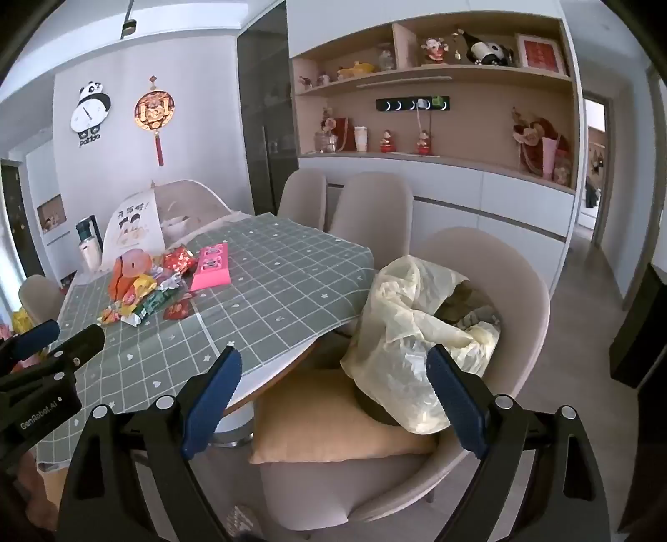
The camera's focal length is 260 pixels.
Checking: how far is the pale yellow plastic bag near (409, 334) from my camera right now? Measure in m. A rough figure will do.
0.31 metres or so.
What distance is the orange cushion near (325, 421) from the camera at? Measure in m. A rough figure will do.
The depth is 0.47 metres.
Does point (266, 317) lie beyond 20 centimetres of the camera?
yes
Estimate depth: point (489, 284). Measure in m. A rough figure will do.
The camera is 0.40 metres from point (489, 284).
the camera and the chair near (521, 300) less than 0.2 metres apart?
no
